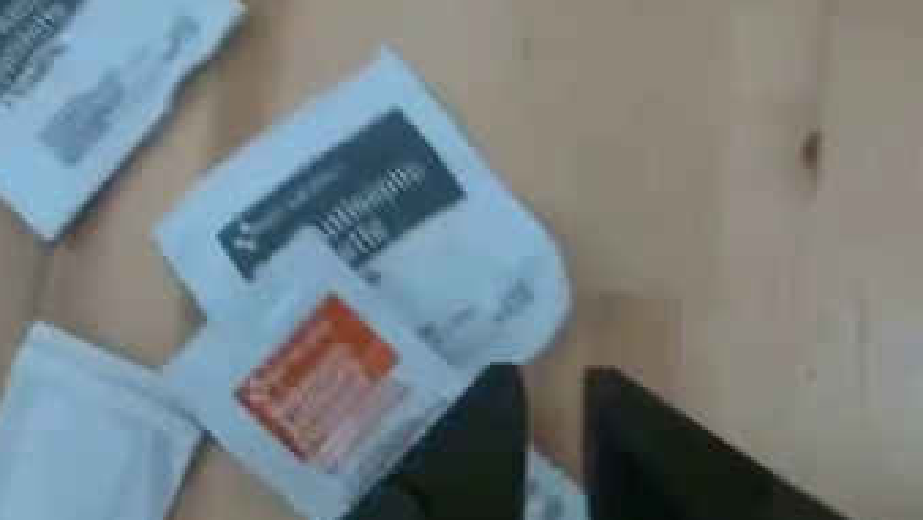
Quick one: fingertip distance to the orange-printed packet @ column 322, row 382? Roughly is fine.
approx. 0.05 metres
